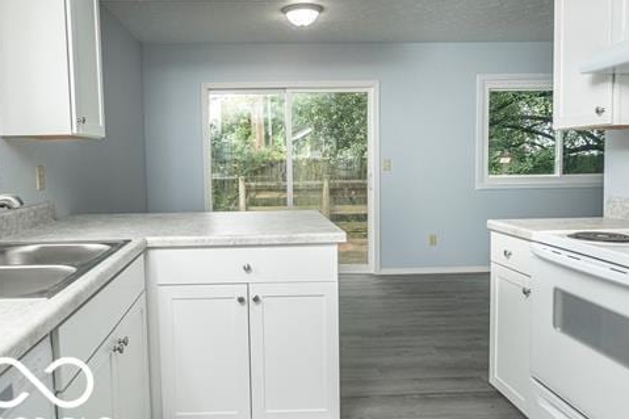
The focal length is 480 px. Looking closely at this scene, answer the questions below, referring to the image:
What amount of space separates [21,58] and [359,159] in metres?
3.36

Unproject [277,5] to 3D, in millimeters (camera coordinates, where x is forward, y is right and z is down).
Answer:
(3594, -273, -1527)

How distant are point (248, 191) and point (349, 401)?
2.97 m

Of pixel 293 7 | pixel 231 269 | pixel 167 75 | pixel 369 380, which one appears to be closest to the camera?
pixel 231 269

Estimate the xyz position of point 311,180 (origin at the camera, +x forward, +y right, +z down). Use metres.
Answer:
(4.98, -0.02, -0.30)

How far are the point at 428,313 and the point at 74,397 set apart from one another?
2.87 metres

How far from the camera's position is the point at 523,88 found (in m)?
4.84

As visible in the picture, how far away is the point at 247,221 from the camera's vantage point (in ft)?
7.74

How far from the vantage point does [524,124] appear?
4925 mm

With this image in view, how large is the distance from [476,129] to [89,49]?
371 centimetres

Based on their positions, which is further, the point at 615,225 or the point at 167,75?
the point at 167,75

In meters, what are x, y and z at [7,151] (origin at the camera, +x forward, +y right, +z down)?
(2.09, -1.28, -0.24)

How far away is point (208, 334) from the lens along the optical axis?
1.99 m

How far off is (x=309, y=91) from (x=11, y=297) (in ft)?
13.1

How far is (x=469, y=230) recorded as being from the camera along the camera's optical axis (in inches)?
193

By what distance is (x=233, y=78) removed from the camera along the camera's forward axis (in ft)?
15.7

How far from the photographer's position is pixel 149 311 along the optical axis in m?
1.99

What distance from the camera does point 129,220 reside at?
8.25 feet

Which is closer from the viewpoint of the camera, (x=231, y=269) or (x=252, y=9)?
(x=231, y=269)

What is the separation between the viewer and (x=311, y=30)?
4310 millimetres

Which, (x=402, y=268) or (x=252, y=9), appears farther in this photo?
(x=402, y=268)

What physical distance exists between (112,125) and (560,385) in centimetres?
341

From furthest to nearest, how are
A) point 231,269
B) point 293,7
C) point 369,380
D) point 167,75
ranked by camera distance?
point 167,75 > point 293,7 > point 369,380 > point 231,269
